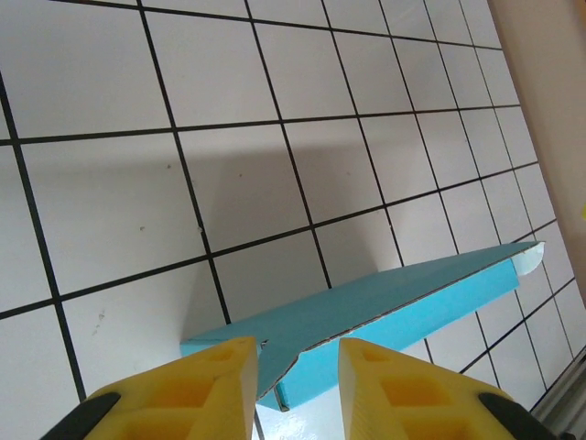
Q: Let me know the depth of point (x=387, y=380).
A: About 6.9 centimetres.
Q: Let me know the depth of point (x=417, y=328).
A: About 18.8 centimetres.
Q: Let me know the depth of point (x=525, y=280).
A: About 50.8 centimetres.
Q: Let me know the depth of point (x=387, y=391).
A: About 6.8 centimetres.
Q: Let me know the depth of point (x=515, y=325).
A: About 47.2 centimetres.
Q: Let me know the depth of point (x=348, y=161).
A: About 36.7 centimetres.
